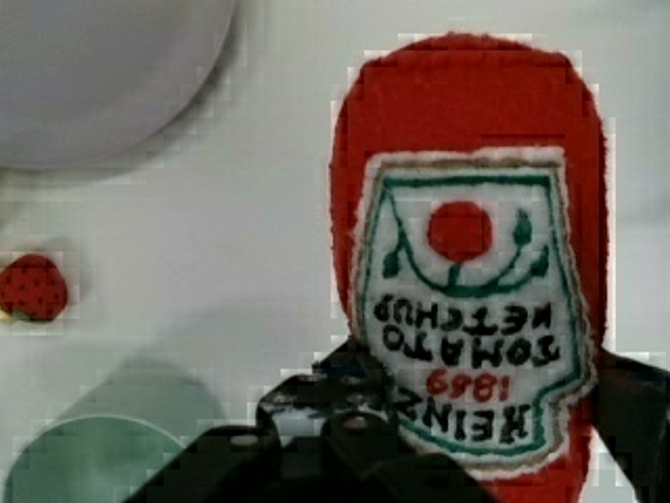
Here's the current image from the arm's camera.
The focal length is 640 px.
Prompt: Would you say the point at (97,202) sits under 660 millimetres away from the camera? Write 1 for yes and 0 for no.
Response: 1

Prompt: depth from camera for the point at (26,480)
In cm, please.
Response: The depth is 36.7 centimetres.

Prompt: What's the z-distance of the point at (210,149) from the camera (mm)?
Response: It's roughly 391 millimetres from the lens.

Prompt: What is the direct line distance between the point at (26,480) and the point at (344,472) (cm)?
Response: About 33.3 centimetres.

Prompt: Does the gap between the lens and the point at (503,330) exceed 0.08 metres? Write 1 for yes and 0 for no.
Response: 1

